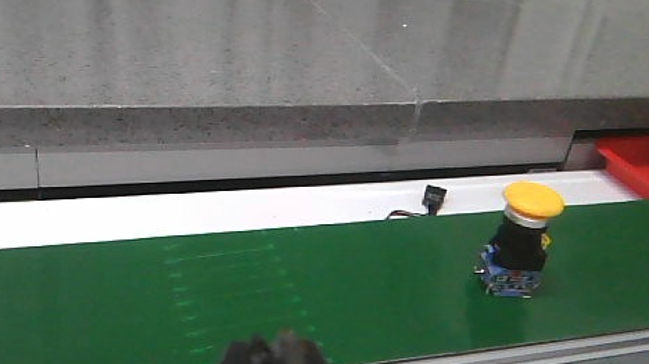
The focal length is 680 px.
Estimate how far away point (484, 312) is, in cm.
46.4
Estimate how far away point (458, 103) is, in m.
0.710
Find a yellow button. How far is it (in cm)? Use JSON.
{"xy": [534, 201], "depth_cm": 46.1}
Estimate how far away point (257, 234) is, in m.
0.512
